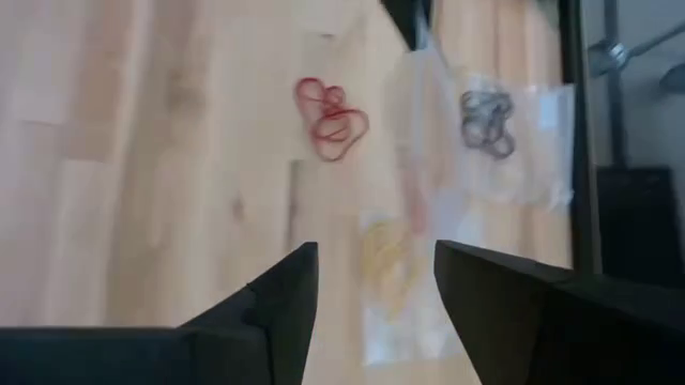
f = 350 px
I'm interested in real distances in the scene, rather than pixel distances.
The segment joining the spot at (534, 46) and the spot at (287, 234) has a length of 41.2 cm.
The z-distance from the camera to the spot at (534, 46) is 46.6 cm.
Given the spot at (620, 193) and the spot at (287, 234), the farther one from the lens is the spot at (620, 193).
